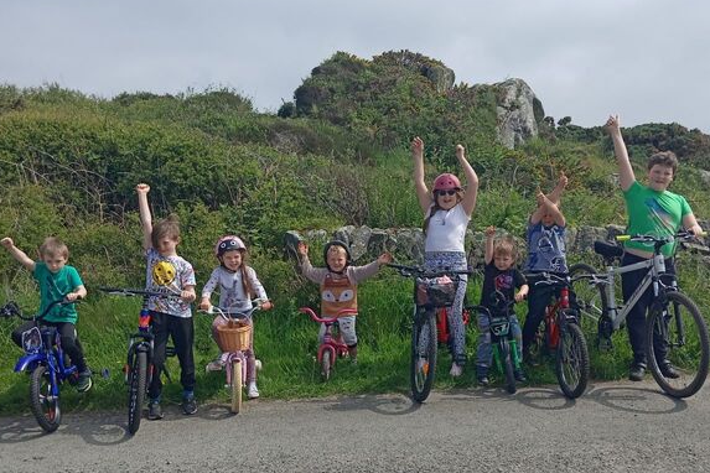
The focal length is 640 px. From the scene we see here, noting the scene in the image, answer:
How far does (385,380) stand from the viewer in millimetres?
5946

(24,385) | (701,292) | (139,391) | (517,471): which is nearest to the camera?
(517,471)

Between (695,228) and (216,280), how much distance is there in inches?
171

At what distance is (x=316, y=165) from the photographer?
10190 mm

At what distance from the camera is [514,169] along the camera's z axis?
38.3ft

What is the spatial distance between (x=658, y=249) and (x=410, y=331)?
2577 millimetres

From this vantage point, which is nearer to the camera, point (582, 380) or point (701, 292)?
point (582, 380)

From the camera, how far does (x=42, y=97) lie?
15286 millimetres

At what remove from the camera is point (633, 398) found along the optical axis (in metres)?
5.46

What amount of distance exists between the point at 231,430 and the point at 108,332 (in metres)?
2.57

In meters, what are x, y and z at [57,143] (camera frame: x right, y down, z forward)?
(-4.60, -1.45, 9.89)

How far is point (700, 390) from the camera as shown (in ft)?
18.3

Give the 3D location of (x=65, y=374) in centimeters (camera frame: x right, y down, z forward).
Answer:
(-245, 117, 540)

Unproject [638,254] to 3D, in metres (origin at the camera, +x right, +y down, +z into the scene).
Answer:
(2.66, 0.17, 6.03)

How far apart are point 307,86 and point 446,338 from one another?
15680 mm

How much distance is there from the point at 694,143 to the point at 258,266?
2079 cm

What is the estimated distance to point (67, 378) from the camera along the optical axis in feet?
18.0

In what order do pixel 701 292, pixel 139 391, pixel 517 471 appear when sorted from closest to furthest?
pixel 517 471, pixel 139 391, pixel 701 292

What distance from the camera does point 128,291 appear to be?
201 inches

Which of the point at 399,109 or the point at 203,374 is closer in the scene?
the point at 203,374

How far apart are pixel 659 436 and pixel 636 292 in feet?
5.33

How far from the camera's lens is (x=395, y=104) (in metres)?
16.3
